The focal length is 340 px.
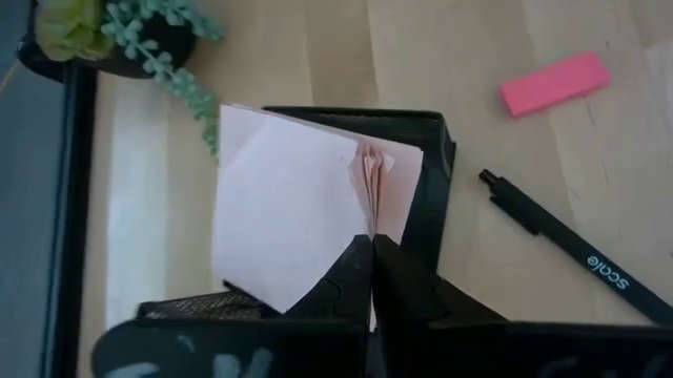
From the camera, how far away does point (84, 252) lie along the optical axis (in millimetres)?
308

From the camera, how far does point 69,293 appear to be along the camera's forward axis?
11.58 inches

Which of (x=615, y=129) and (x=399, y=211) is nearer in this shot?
(x=399, y=211)

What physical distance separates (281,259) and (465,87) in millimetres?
148

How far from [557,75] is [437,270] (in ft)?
0.40

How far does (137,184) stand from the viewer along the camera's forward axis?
30.0 cm

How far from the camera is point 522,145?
18.3 cm

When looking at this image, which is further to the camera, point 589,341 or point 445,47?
point 445,47

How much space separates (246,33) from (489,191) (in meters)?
0.22

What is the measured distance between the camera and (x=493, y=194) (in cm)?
18.3

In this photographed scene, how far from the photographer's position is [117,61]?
0.835 feet

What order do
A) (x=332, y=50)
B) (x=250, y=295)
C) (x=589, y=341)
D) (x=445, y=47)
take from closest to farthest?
1. (x=589, y=341)
2. (x=250, y=295)
3. (x=445, y=47)
4. (x=332, y=50)

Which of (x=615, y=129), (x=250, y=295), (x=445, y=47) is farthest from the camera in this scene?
(x=445, y=47)

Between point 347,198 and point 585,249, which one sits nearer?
point 347,198

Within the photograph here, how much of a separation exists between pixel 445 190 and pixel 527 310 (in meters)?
0.07

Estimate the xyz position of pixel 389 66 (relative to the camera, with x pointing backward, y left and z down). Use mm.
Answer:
(-222, -33, -82)

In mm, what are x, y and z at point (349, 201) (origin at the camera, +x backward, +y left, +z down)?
(-111, -3, 3)

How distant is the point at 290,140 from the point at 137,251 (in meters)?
0.23

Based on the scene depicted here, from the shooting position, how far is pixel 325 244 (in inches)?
4.66

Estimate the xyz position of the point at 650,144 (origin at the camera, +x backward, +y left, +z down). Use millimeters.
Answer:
(-162, -149, -23)

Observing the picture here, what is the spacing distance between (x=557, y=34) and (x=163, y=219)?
0.990ft

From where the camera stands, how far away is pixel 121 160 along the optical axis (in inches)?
12.34

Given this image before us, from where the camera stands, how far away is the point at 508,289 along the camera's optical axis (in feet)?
0.58
